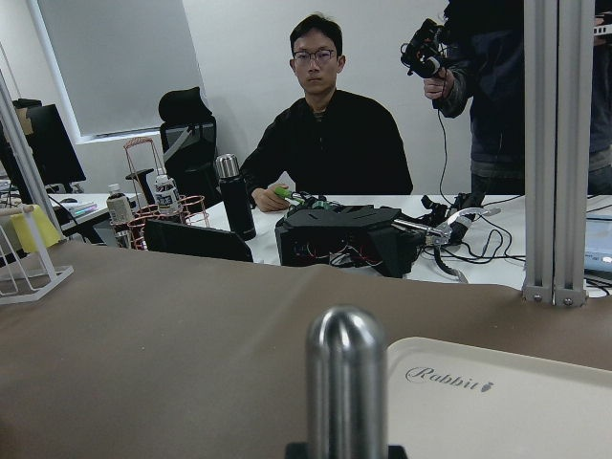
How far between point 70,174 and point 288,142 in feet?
3.092

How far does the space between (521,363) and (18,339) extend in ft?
2.446

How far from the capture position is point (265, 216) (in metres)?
1.464

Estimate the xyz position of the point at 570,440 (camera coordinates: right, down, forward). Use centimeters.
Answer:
(22.1, 17.9, 37.0)

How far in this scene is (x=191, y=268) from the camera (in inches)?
34.49

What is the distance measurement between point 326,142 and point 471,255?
0.784 m

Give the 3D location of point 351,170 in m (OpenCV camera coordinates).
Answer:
(0.158, -0.205, 1.577)

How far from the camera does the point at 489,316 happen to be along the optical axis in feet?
1.808

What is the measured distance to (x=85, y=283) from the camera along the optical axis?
901mm

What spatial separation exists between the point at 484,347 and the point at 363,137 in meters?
1.144

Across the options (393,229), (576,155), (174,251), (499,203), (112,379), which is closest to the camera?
(576,155)

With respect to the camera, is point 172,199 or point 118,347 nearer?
point 118,347

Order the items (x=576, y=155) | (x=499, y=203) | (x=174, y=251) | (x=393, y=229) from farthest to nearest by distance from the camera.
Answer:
(x=499, y=203), (x=174, y=251), (x=393, y=229), (x=576, y=155)

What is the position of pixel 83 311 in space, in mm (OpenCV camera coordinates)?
(-395, 147, 782)

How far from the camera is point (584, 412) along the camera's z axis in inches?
15.50

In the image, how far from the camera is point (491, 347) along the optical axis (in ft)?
1.633

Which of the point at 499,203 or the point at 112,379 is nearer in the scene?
the point at 112,379

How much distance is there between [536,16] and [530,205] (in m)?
0.203

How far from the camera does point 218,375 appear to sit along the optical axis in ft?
1.782

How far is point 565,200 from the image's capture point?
1.643ft

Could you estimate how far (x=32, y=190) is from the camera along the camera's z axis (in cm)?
112.9

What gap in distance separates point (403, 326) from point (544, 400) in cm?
18.6

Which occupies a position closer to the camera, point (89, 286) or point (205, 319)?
point (205, 319)
